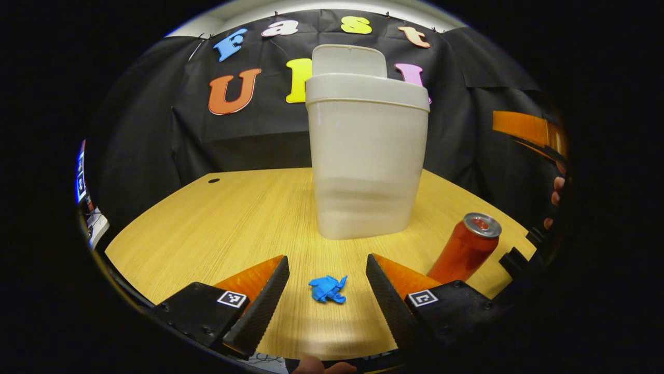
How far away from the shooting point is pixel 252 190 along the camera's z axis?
44.7 cm

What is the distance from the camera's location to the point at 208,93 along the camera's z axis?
518 mm

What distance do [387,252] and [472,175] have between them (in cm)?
85.7

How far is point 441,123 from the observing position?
0.64 metres

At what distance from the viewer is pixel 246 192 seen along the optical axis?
1.400 feet

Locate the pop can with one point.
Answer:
(464, 249)

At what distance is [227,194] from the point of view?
41.7 cm

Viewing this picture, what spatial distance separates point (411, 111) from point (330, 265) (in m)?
0.26

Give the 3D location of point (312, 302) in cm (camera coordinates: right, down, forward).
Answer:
(-2.0, 13.9, 14.4)

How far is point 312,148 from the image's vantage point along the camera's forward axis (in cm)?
21.0

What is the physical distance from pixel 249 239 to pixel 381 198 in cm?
22.4

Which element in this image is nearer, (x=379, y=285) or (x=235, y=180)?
(x=379, y=285)

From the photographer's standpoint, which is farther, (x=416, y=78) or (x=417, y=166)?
(x=416, y=78)

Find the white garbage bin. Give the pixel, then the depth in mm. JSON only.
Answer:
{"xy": [365, 156], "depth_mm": 200}

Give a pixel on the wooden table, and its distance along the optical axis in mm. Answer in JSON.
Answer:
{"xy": [218, 223], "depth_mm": 277}

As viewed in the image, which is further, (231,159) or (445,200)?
(231,159)

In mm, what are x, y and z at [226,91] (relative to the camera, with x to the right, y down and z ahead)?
(-505, -554, 541)

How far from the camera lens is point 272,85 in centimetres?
57.3

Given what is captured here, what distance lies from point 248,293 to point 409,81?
92.0cm

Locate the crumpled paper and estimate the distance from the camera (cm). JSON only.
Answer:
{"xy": [328, 289], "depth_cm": 15.1}

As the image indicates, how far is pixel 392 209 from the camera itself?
0.784ft
